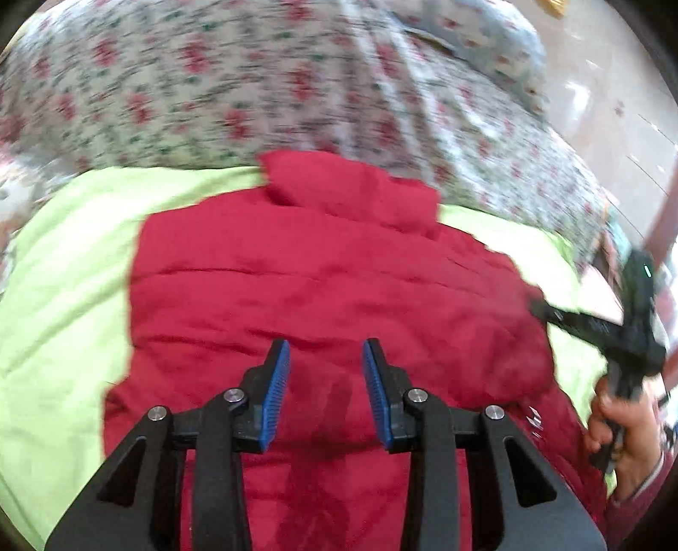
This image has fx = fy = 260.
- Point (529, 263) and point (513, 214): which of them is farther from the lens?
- Point (513, 214) is more distant.
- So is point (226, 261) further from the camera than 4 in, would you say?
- yes
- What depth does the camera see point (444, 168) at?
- 16.6 in from the camera.
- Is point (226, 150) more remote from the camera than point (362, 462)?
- yes
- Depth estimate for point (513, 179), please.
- That's 19.8 in.
